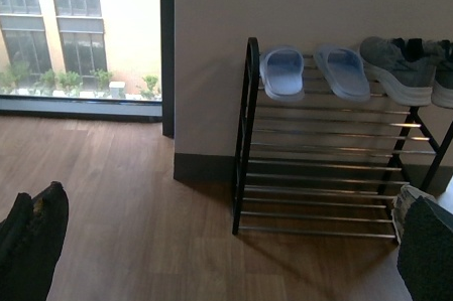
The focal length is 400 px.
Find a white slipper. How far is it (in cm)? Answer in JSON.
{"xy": [340, 65], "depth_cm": 90.9}
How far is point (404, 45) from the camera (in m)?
0.864
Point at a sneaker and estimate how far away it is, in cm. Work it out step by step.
Position in the image: (401, 65)
Edges: (366, 70), (434, 72)
Apparent size = √((434 - 366)² + (72 - 70)²) = 68 px
Real size ≈ 14.3 cm
Depth = focal length × real size / apparent size = 400 × 14.3 / 68 = 84.1 cm
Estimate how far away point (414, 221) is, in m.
0.090
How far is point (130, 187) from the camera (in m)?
1.182
